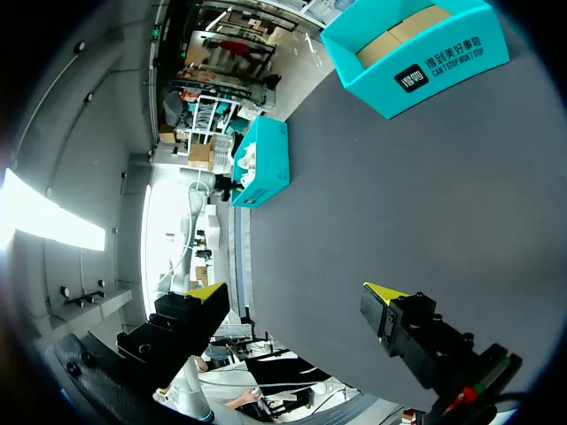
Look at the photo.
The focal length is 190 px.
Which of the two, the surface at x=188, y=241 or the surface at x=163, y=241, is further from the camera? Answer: surface at x=163, y=241
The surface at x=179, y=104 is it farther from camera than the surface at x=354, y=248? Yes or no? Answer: Yes
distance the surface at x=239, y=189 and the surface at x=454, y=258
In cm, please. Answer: 89
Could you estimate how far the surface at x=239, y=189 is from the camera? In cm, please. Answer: 89
